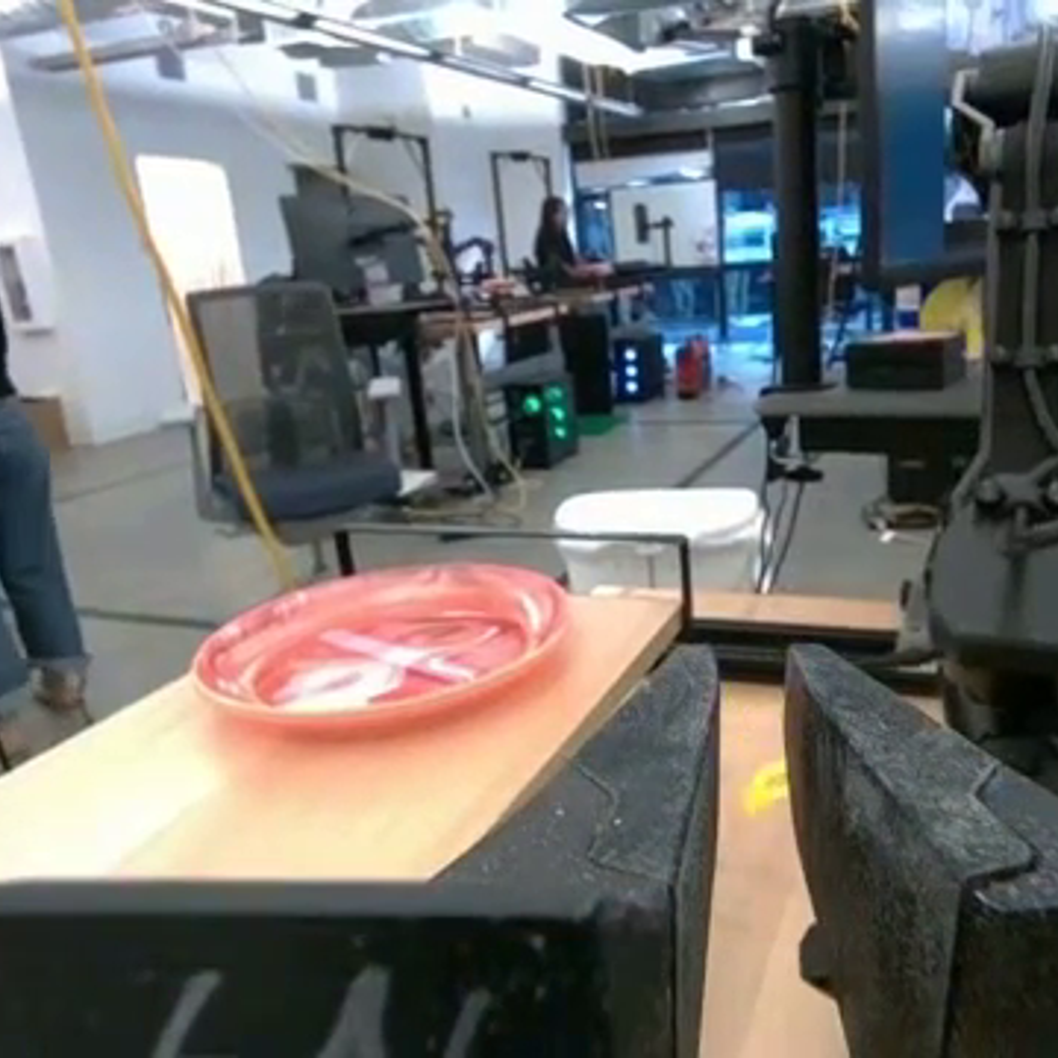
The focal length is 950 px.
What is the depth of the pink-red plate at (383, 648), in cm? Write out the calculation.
Physical size ≈ 15.3 cm
Opposite edges: (196, 681), (567, 619)
Size in pixels = sqrt((567 - 196)^2 + (681 - 619)^2) = 376 px
Depth = focal length * physical size / size in pixels = 950 * 15.3 / 376 = 38.7 cm
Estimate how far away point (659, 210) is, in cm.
510.3
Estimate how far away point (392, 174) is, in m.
4.89
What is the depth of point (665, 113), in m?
5.10
